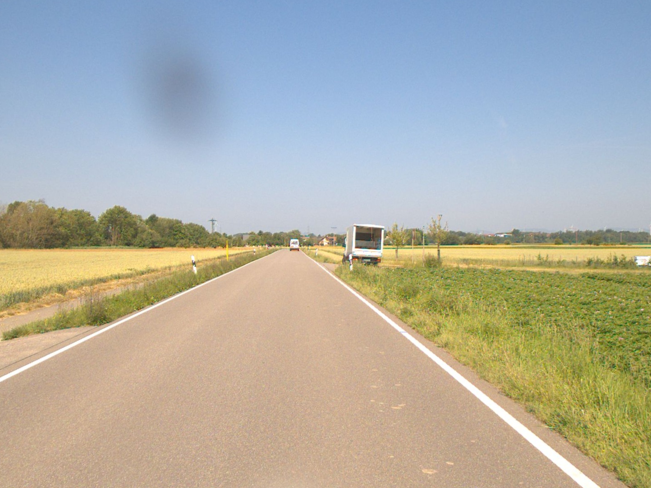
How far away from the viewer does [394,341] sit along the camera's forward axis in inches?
443

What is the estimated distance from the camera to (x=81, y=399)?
23.8 ft

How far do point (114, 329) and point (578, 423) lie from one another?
373 inches

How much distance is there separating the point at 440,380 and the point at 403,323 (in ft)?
18.9

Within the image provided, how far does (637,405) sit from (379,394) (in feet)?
7.82

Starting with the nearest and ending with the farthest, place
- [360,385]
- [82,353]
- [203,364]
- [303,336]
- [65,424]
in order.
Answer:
1. [65,424]
2. [360,385]
3. [203,364]
4. [82,353]
5. [303,336]

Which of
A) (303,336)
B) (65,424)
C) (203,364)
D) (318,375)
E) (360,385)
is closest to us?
(65,424)

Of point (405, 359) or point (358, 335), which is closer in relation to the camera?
point (405, 359)

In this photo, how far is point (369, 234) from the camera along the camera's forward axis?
54696mm

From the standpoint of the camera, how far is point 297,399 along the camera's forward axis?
23.2 feet

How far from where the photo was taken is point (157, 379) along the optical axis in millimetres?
8180

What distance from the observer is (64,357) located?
10119 millimetres

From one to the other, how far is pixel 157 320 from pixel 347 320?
386 centimetres

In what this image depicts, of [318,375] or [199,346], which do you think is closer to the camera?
[318,375]

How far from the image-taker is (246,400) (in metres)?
6.92

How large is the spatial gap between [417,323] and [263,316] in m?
3.27

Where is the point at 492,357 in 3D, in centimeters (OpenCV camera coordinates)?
(207, 134, 908)

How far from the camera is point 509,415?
6561 millimetres

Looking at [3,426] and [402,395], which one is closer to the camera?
[3,426]

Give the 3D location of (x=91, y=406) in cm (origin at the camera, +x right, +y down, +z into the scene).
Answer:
(-228, 151, 705)

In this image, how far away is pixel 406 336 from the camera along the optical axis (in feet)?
38.9

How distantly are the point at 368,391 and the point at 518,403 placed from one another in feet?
4.86

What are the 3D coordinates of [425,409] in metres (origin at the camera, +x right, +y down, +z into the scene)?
(0.92, 1.45, 6.70)
